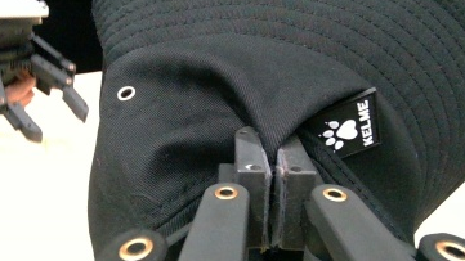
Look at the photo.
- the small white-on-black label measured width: 20 millimeters
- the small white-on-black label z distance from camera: 96 millimeters
